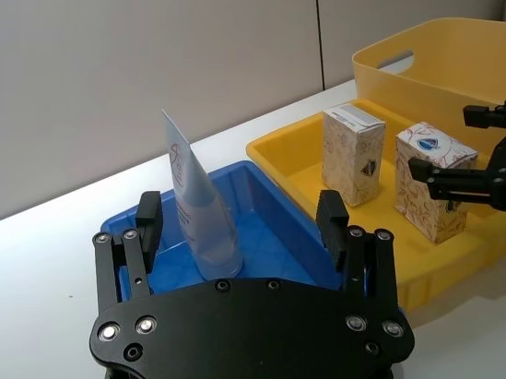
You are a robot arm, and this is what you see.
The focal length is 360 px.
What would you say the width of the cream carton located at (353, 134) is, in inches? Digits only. 2.5
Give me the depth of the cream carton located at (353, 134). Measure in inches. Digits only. 14.2
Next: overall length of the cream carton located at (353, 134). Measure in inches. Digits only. 4.3
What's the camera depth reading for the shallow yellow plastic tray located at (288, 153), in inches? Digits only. 17.9
